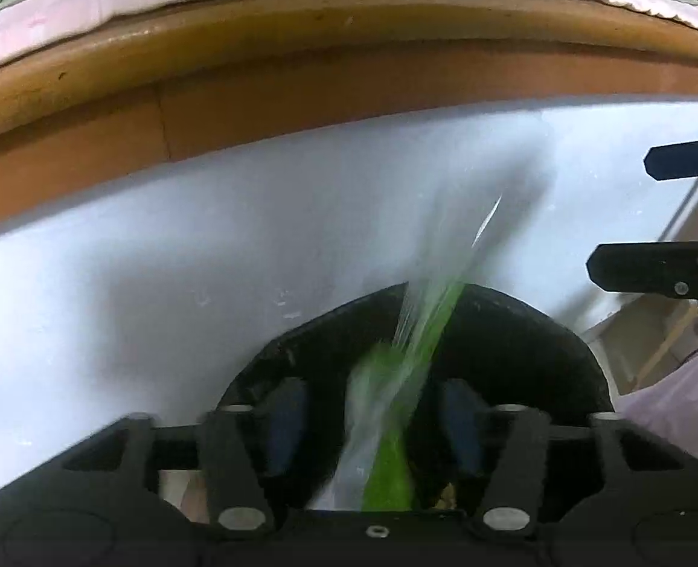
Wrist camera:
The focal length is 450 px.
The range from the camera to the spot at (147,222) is 20 cm.
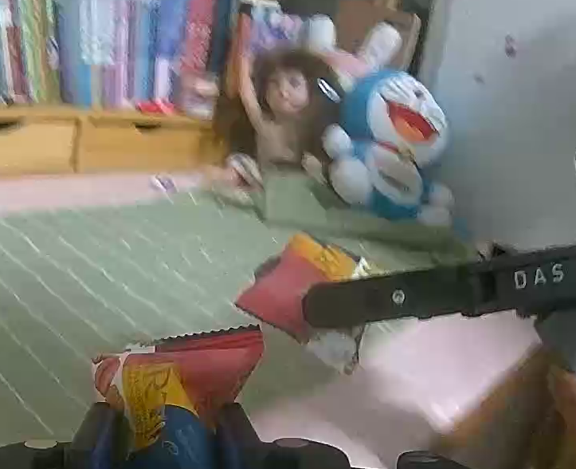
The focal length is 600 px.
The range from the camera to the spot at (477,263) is 22 cm.
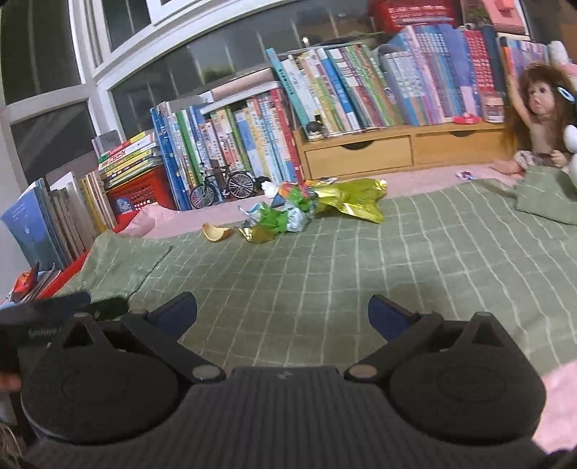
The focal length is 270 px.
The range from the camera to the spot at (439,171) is 47 cm.
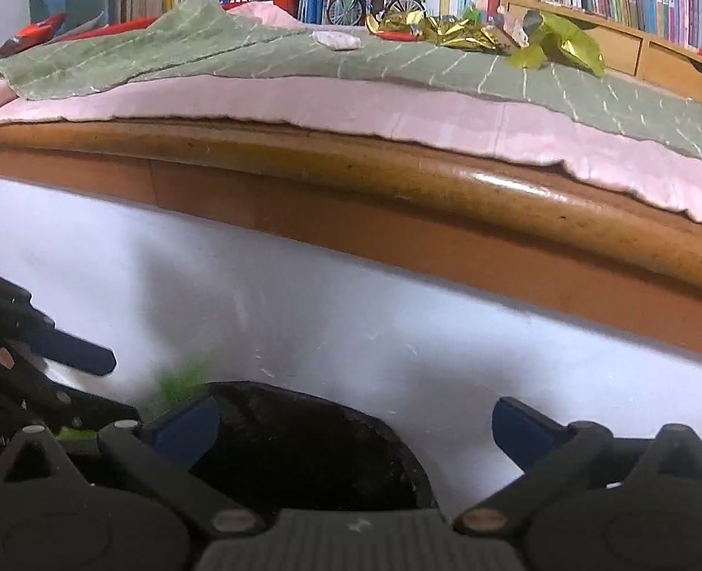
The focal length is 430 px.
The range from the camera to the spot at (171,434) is 9 cm.
